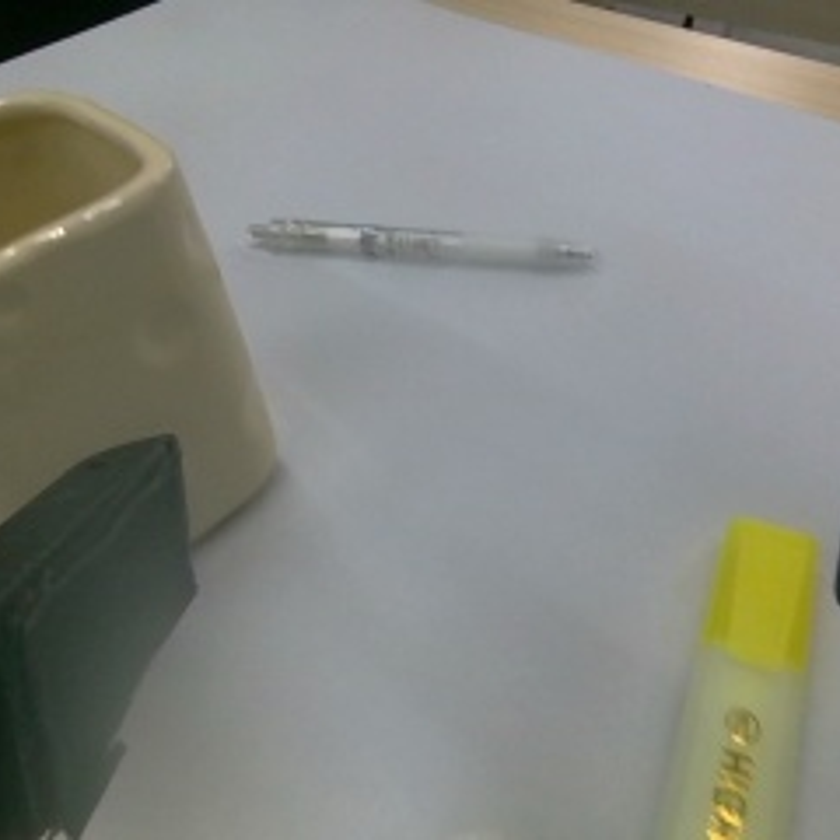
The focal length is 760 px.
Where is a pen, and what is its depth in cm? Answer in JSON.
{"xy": [421, 243], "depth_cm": 30.5}
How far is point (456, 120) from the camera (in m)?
0.39
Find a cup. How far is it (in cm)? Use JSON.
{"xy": [1, 299], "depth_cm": 14.6}
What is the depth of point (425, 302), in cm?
29.3
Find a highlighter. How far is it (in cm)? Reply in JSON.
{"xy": [747, 698], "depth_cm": 16.9}
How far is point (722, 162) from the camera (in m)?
0.34
